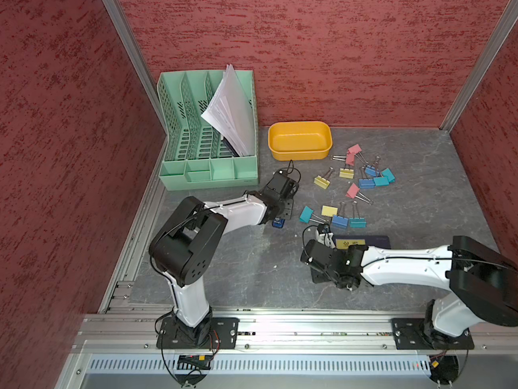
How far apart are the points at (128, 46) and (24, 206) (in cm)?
58.0
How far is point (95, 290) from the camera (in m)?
0.820
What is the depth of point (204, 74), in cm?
102.9
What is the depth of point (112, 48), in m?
0.891
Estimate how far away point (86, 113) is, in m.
0.774
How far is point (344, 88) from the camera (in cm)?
111.5
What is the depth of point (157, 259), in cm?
50.2
